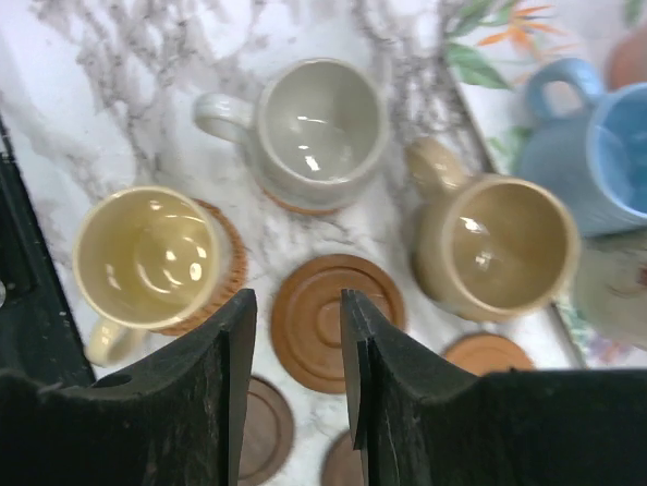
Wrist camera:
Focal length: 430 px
[request] From where this photo was taken, how far away is the yellow cup near (146,258)? Tell me briefly.
[reply] Depth: 13.0 in.
[request] Would the tan cup near (500,248) be more than 20 in from the camera in this shot?
[reply] No.
[request] What's the straight distance from the cream-white cup near (321,128) over to the yellow cup near (146,258)? Tell me briefly.
[reply] roughly 6.7 in
